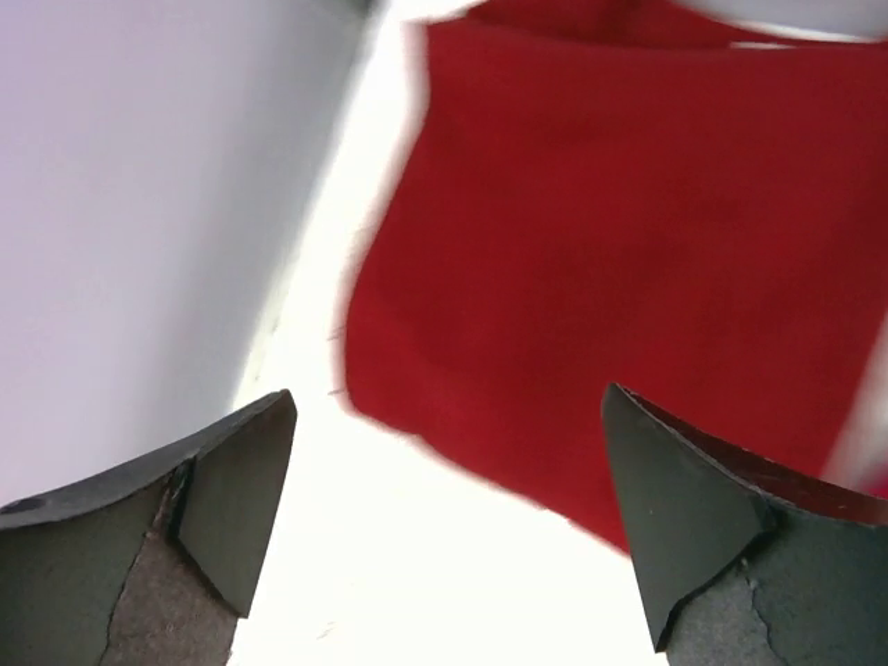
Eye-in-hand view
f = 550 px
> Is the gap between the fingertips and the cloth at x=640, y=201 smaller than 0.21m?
yes
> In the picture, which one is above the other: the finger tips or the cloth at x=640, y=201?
the cloth at x=640, y=201
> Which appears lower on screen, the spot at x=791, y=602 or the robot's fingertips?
the spot at x=791, y=602
